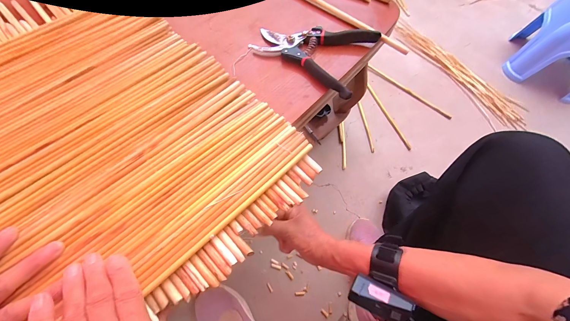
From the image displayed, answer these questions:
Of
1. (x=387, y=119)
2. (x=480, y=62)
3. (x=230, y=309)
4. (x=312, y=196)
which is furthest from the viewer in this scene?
(x=480, y=62)

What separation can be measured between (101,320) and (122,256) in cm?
5.9

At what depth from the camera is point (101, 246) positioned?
0.864 feet

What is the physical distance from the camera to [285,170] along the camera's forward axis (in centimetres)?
31.8

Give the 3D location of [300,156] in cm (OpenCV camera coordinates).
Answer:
(1.9, -0.5, 32.6)

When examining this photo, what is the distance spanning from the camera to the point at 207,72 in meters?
0.366

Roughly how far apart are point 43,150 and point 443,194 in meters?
0.540

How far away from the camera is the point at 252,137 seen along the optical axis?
1.100 feet

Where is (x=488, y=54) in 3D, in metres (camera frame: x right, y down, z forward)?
(0.921, -0.482, 1.165)

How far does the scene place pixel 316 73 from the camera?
1.304 feet

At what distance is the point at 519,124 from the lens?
3.044ft

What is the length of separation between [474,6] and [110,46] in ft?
4.852

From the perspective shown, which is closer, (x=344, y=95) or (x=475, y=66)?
(x=344, y=95)

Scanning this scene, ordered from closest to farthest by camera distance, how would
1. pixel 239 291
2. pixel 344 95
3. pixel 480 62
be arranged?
pixel 344 95, pixel 239 291, pixel 480 62

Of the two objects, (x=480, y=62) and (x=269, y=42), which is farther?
(x=480, y=62)

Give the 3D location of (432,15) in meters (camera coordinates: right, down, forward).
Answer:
(0.736, -0.725, 1.285)

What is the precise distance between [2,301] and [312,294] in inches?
21.07

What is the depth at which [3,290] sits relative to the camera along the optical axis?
0.754ft

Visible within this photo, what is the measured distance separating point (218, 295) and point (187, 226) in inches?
14.23

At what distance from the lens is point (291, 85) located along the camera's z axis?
0.398 metres

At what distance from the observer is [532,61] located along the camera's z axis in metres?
0.951

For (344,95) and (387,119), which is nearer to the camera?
(344,95)
